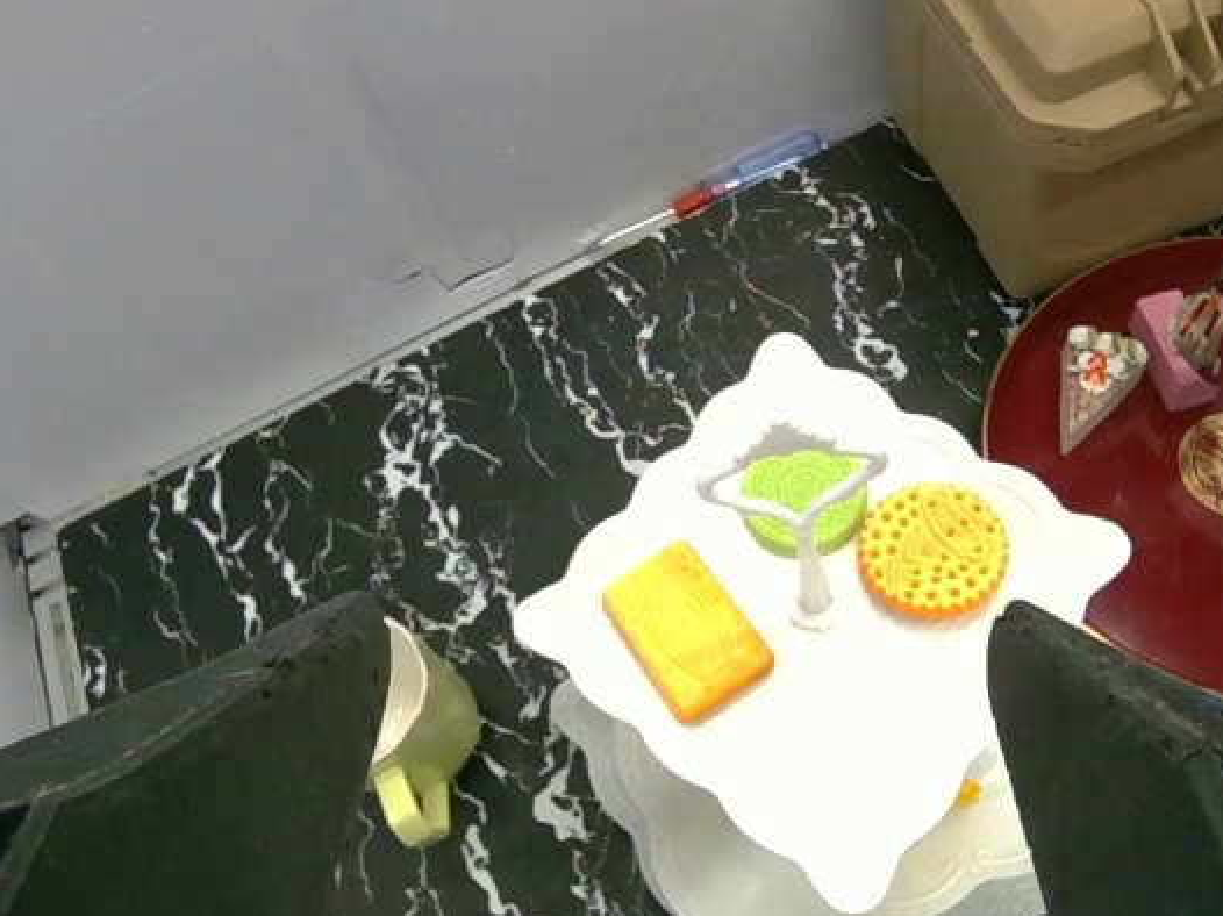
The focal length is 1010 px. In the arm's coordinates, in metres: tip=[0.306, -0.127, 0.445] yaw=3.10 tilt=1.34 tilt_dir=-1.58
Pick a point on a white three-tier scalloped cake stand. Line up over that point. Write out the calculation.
White three-tier scalloped cake stand: pixel (852, 893)
Where the gripper would land: (768, 800)
Error right in the picture ≈ 0.023 m
Error up in the picture ≈ -0.027 m
Picture right, in the arm's axes = (cos(yaw), sin(yaw)) = (cos(3.10), sin(3.10)) = (-0.999, 0.042)
Picture up, in the arm's axes = (-sin(yaw), cos(yaw)) = (-0.042, -0.999)
Move = error right × picture right + error up × picture up = 0.023 × (-0.999, 0.042) + (-0.027) × (-0.042, -0.999) = (-0.022, 0.028) m
Goal = tip + move = (0.306, -0.127) + (-0.022, 0.028) = (0.284, -0.099) m
Distance to move = √((-0.022)² + 0.028²) = 0.036 m
Lined up to begin with (within 0.02 m)? 0.036 ≥ 0.02, so no
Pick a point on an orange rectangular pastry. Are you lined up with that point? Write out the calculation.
Orange rectangular pastry: pixel (701, 649)
Where the gripper would land: (768, 800)
Error right in the picture ≈ -0.020 m
Error up in the picture ≈ 0.047 m
Picture right, in the arm's axes = (cos(yaw), sin(yaw)) = (cos(3.10), sin(3.10)) = (-0.999, 0.042)
Picture up, in the arm's axes = (-sin(yaw), cos(yaw)) = (-0.042, -0.999)
Move = error right × picture right + error up × picture up = -0.020 × (-0.999, 0.042) + 0.047 × (-0.042, -0.999) = (0.018, -0.048) m
Goal = tip + move = (0.306, -0.127) + (0.018, -0.048) = (0.324, -0.175) m
Distance to move = √(0.018² + (-0.048)²) = 0.051 m
Lined up (within 0.02 m)? 0.051 ≥ 0.02, so no
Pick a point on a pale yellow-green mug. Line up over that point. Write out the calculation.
Pale yellow-green mug: pixel (426, 738)
Where the gripper would land: (768, 800)
Error right in the picture ≈ -0.184 m
Error up in the picture ≈ 0.063 m
Picture right, in the arm's axes = (cos(yaw), sin(yaw)) = (cos(3.10), sin(3.10)) = (-0.999, 0.042)
Picture up, in the arm's axes = (-sin(yaw), cos(yaw)) = (-0.042, -0.999)
Move = error right × picture right + error up × picture up = -0.184 × (-0.999, 0.042) + 0.063 × (-0.042, -0.999) = (0.181, -0.071) m
Goal = tip + move = (0.306, -0.127) + (0.181, -0.071) = (0.487, -0.198) m
Distance to move = √(0.181² + (-0.071)²) = 0.194 m
Lined up to begin with (within 0.02 m)? 0.194 ≥ 0.02, so no
